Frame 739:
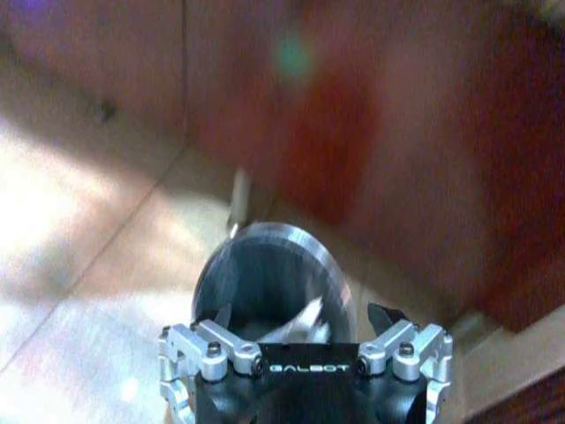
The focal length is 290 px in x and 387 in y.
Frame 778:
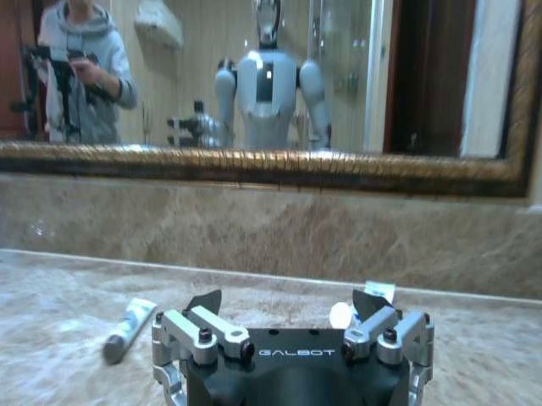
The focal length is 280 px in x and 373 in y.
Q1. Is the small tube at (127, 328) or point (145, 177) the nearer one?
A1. The small tube at (127, 328).

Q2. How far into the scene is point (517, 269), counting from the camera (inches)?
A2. Around 18.3 inches.

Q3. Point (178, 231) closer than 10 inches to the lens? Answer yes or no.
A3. No.

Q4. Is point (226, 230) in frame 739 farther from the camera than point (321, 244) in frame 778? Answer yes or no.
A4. Yes.

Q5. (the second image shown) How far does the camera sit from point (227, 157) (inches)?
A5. Around 19.6 inches.

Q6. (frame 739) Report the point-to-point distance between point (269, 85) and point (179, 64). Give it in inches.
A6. Around 6.9 inches.

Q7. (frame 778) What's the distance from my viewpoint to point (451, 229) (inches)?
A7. Around 18.6 inches.

